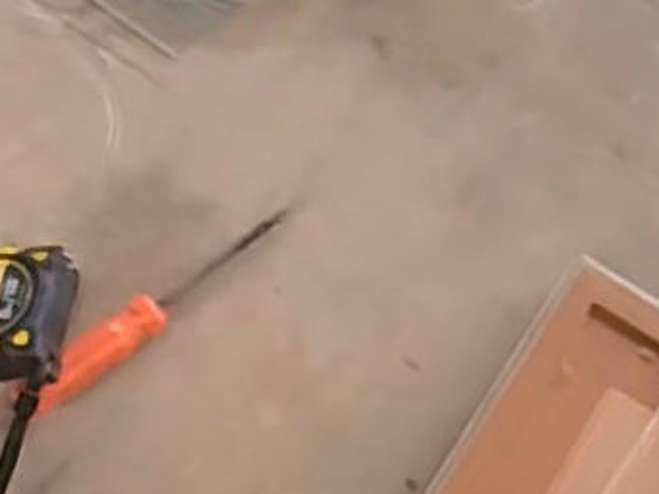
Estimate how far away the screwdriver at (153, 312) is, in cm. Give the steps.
Edge pixels: (39, 394), (291, 208)
Actual size across the view ≈ 16.8 cm
Size in the image = √((291 - 39)² + (394 - 208)²) = 313 px
Focal length ≈ 1140 px
Depth = focal length × actual size / size in the image = 1140 × 16.8 / 313 = 61.2 cm
